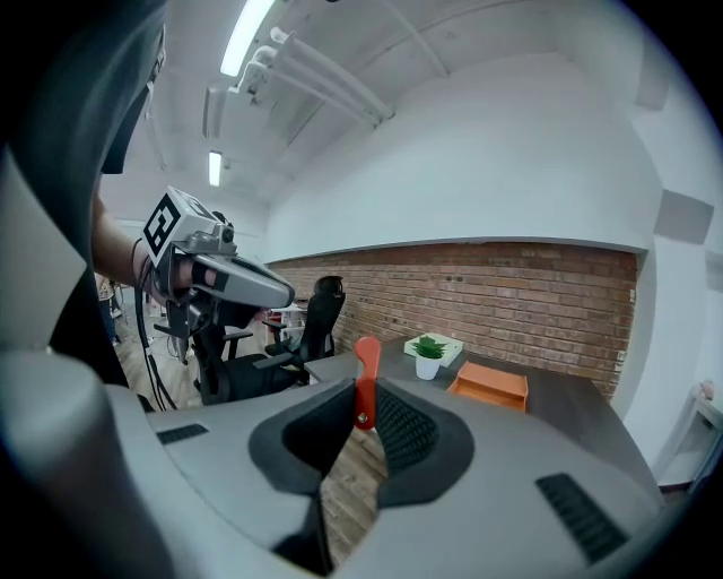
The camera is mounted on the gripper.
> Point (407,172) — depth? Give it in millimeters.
The depth is 1165 millimeters.
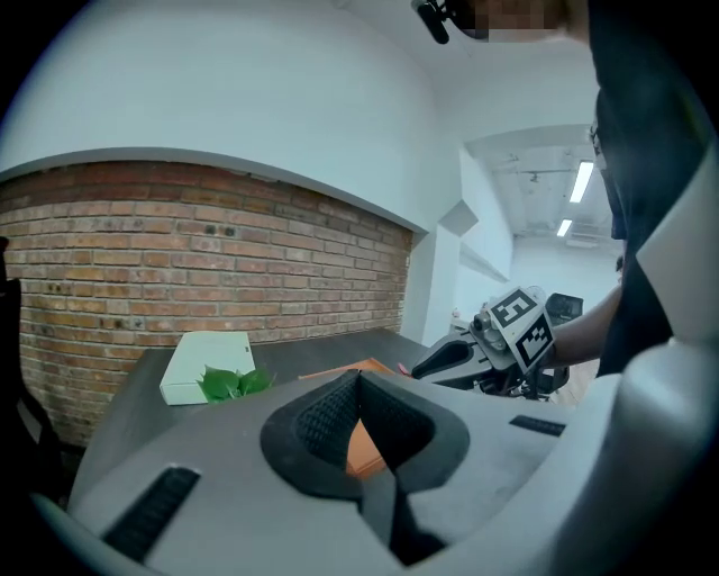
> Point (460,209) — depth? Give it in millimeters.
The depth is 977 millimeters.
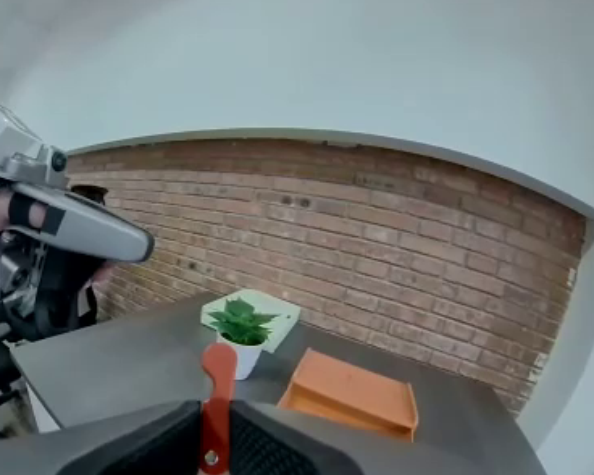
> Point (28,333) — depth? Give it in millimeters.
The depth is 591 millimeters.
